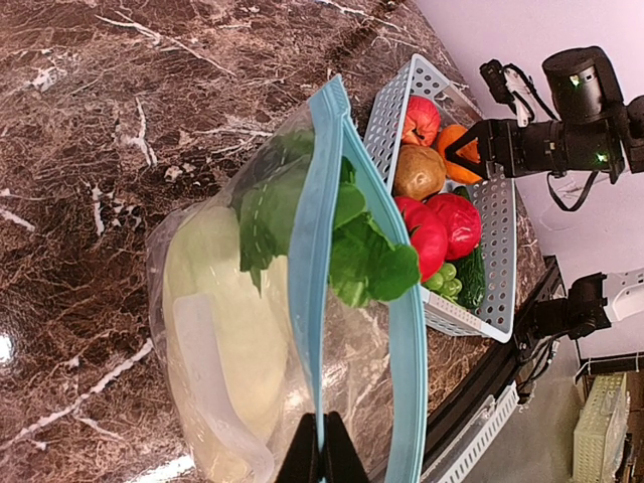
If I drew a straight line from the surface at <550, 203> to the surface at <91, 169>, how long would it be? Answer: approx 31.1 in
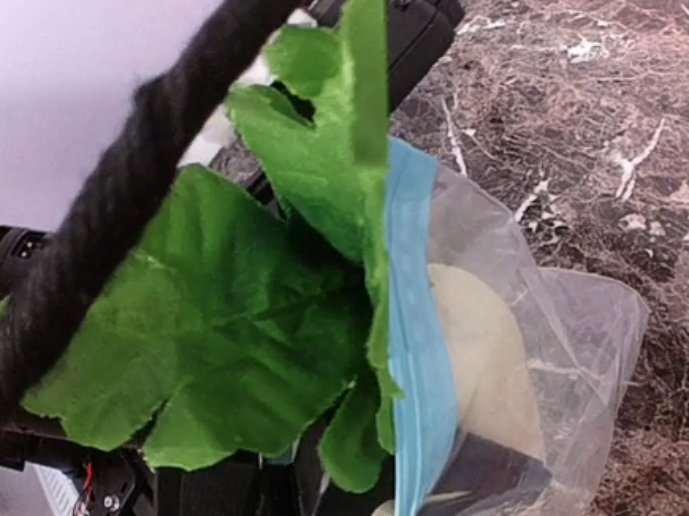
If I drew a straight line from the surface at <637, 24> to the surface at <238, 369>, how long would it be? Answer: approx 16.3 in
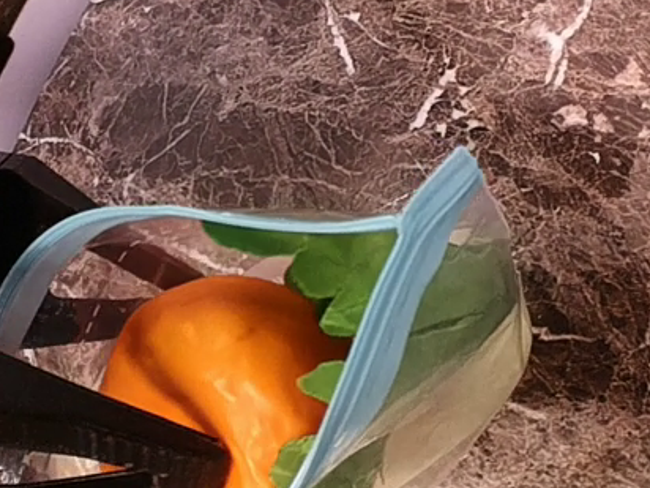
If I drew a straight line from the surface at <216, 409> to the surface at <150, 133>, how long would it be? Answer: approx 11.9 in
